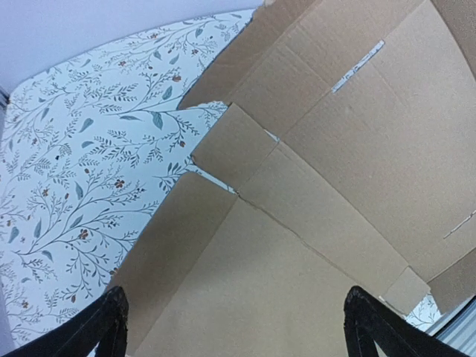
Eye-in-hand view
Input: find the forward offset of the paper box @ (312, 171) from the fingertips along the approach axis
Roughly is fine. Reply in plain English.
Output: 0.14 metres along the approach axis.
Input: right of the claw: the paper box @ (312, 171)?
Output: Yes.
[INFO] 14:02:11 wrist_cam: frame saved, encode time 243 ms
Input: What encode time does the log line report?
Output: The log line reports an encode time of 243 ms.
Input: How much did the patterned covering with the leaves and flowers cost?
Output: I can't tell its price from a photo.
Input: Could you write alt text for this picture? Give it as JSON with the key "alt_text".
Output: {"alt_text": "Opened-out brown cardboard with creases and slots lying on a white surface with a leafy floral print, with dark gripper fingers at the bottom edge"}
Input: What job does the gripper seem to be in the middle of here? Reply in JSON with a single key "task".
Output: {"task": "handling or folding a flattened piece of cardboard"}
